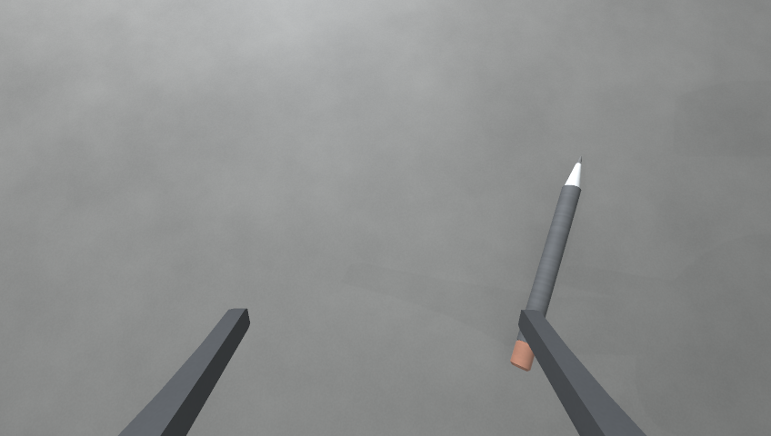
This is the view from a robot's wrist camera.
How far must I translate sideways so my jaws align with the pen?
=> right: 7.5 centimeters
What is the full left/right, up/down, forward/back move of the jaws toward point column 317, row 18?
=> left: 4.1 centimeters, then up: 11.7 centimeters, then forward: 13.0 centimeters
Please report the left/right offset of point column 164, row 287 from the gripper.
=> left: 10.5 centimeters
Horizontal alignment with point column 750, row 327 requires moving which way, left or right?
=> right
